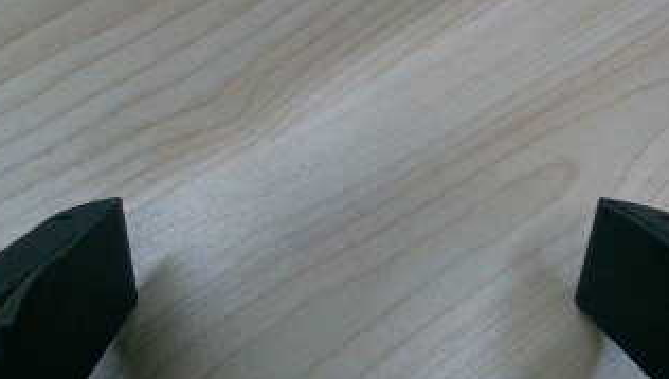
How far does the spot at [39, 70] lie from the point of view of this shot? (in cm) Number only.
13
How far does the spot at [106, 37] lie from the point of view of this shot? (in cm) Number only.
14
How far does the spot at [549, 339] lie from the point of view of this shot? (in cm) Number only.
10
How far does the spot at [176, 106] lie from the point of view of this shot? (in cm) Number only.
13
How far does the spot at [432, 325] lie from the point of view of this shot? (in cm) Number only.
10
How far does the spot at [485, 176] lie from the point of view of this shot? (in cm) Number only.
12
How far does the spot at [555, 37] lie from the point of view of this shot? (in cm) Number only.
15
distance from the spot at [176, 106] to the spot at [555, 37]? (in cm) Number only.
12
